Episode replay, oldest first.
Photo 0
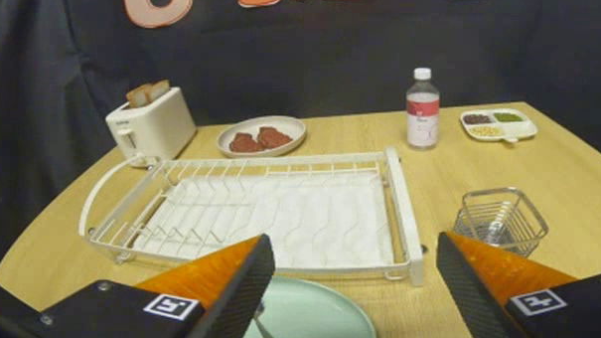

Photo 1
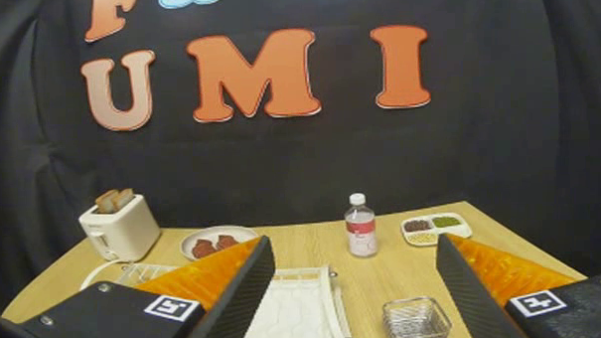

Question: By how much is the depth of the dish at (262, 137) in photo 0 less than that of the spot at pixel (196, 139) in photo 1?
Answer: 5.6 inches

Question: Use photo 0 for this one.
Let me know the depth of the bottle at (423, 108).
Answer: 20.3 inches

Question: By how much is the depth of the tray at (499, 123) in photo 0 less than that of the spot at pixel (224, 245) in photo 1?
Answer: 6.5 inches

